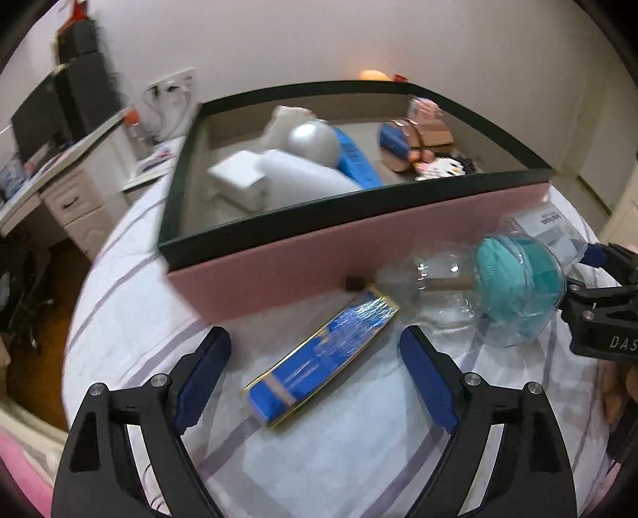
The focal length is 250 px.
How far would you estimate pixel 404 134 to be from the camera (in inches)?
6.35

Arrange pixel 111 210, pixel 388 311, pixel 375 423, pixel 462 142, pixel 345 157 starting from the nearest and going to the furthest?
pixel 375 423 < pixel 388 311 < pixel 345 157 < pixel 462 142 < pixel 111 210

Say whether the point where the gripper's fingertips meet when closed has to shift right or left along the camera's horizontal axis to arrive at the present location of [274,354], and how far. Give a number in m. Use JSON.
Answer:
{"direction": "left", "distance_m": 0.018}

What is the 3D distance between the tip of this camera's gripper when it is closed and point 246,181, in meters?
0.101

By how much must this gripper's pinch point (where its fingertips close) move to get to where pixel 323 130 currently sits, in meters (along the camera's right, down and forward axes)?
(0.008, -0.128, 0.026)

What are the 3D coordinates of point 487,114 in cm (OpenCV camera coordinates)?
(123.4, -105.1, 116.9)

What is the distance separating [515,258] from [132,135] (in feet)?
4.319

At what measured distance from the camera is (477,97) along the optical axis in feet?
3.522

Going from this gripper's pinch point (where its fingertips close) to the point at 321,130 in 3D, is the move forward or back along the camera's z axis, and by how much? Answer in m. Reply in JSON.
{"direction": "forward", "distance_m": 0.025}

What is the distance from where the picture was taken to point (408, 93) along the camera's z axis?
26.1 centimetres

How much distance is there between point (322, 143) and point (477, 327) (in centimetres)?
15.3

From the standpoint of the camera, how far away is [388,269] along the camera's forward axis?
12.1 cm

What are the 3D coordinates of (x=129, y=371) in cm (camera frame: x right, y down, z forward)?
(-10.0, 6.0, 9.7)

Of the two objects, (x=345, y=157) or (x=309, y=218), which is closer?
(x=309, y=218)

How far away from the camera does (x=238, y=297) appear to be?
10.8 centimetres

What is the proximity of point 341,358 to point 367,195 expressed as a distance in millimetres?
65

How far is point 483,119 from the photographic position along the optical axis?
17.5cm

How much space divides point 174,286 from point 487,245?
0.490 feet

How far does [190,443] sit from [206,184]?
0.173 metres

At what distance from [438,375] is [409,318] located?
0.046 m

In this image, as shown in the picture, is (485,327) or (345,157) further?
(345,157)

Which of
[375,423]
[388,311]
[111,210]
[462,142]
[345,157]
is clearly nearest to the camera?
[375,423]

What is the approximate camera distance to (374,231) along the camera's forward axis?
10.2 centimetres

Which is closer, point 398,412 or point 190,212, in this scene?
point 398,412

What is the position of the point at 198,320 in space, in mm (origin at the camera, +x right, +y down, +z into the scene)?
(-61, 31, 119)

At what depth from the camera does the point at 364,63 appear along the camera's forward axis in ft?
3.008

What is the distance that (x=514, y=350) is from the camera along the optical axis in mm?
97
